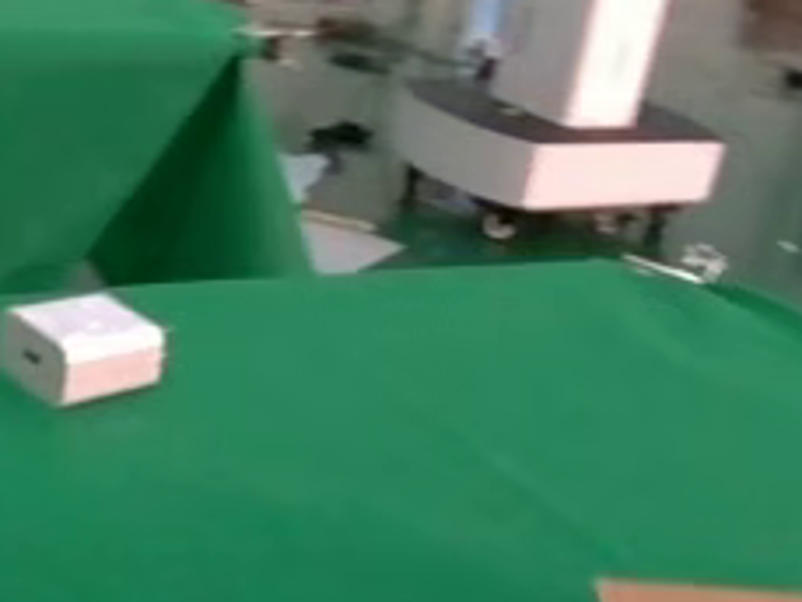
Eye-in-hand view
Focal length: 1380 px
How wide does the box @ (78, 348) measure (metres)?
Around 0.067 metres.
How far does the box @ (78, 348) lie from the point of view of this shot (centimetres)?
Around 55.4 centimetres.
